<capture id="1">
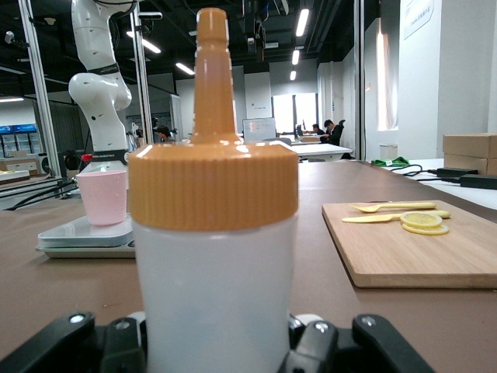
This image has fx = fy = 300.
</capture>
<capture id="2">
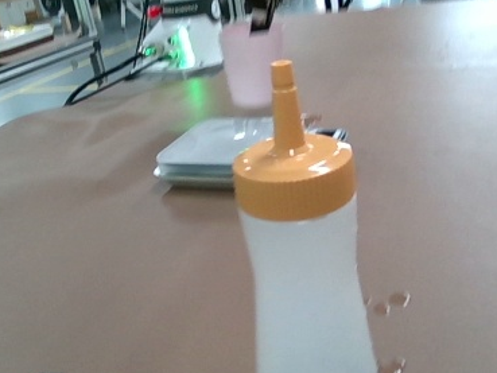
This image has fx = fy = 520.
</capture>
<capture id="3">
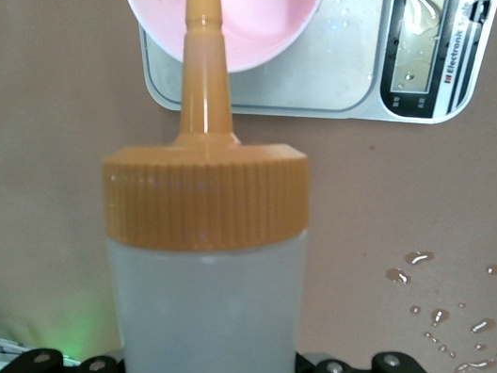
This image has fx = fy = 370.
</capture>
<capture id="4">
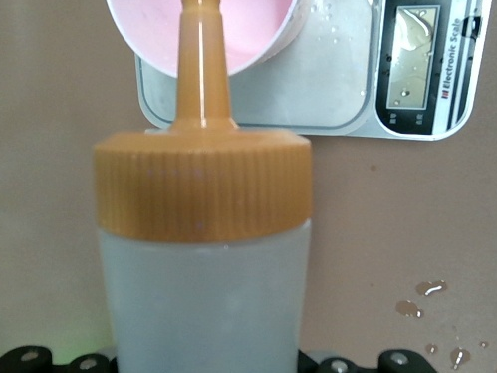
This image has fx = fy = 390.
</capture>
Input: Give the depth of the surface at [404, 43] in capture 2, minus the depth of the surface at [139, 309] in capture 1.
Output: 82.2 cm.
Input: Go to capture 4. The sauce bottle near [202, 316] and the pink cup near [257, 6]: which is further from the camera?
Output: The pink cup.
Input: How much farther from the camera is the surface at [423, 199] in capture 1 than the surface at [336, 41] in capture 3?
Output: 47.8 cm.
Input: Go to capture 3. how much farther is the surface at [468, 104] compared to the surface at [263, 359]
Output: 14.8 cm.
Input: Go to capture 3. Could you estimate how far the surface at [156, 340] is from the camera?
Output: 7.6 cm.
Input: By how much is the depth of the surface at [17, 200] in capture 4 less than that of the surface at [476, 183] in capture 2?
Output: 15.1 cm.
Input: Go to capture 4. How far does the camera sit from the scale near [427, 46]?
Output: 20.8 cm.
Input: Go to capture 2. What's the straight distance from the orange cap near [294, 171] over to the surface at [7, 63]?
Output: 175.2 cm.
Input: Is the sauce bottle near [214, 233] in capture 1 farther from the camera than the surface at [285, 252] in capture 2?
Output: Nope.
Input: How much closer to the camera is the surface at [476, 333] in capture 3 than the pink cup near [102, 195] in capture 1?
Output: 17.8 cm.
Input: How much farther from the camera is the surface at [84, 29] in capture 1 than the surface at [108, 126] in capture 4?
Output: 63.0 cm.
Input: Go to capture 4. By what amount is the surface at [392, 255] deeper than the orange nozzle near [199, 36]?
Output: 18.4 cm.
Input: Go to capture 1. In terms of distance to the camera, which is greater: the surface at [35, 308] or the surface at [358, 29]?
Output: The surface at [358, 29].
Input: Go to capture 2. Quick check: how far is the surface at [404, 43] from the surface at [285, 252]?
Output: 101.9 cm.
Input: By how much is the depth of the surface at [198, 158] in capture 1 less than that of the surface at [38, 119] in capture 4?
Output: 25.2 cm.
